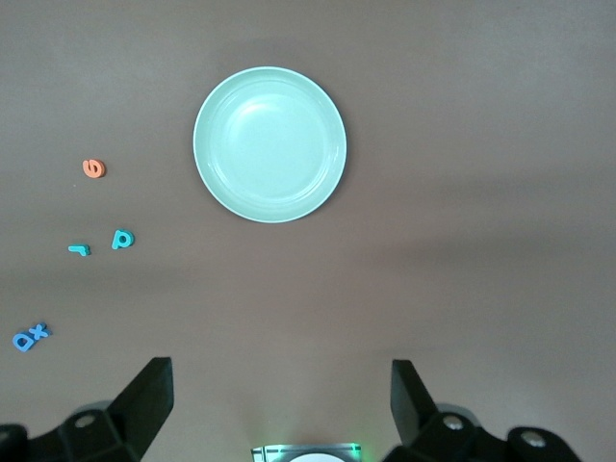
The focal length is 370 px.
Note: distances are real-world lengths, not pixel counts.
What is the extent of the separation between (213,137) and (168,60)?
110mm

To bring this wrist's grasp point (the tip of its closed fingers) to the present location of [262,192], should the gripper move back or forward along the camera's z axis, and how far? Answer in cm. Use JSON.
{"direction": "forward", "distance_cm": 35.7}

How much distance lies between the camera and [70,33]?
0.465 m

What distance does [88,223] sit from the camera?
54.4 centimetres

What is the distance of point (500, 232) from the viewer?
1.759 feet

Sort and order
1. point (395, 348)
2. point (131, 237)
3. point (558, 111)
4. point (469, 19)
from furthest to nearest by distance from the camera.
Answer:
point (395, 348), point (131, 237), point (558, 111), point (469, 19)

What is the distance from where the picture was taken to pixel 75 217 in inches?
21.29

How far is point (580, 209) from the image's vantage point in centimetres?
52.4

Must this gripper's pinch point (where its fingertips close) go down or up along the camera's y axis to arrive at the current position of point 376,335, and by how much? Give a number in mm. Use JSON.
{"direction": "down", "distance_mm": 104}

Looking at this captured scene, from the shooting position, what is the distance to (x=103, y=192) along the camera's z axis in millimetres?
529

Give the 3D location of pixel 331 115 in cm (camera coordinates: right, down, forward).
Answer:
(2.7, -14.8, 47.4)

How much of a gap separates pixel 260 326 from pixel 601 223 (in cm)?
52.7

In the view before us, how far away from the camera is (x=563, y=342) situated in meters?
0.592

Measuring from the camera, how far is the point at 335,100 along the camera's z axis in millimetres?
485

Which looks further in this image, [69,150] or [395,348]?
[395,348]

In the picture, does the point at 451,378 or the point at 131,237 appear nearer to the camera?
the point at 131,237

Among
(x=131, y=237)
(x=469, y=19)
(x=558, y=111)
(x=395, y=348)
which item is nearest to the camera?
(x=469, y=19)

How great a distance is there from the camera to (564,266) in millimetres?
551

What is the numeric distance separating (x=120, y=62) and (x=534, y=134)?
551 millimetres

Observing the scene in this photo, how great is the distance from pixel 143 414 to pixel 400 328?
1.688 feet

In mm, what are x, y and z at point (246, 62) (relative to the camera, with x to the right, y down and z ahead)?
(-81, -217, 472)

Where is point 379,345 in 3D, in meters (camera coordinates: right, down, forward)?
(0.111, 0.181, 0.599)

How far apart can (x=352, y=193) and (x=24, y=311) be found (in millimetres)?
553

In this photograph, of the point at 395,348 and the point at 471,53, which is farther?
the point at 395,348

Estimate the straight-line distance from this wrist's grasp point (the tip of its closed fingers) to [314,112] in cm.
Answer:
38.7

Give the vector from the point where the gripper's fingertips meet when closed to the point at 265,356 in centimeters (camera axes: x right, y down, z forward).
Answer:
(-6.3, 14.4, 44.6)

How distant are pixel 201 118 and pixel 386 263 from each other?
0.326 meters
